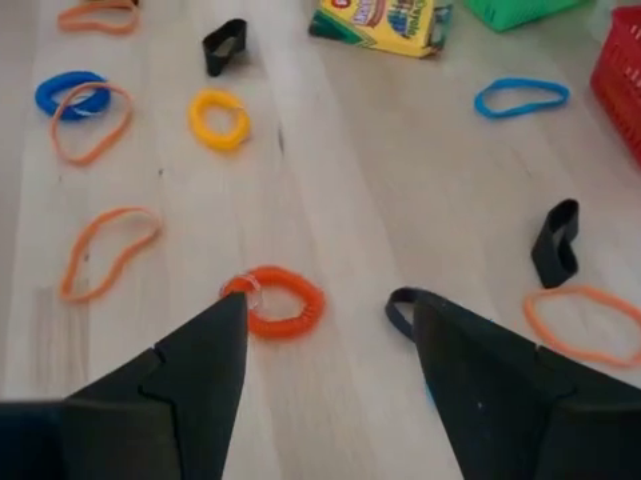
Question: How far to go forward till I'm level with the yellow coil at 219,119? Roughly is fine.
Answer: 0.24m.

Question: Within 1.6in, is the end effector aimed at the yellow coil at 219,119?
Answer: No.

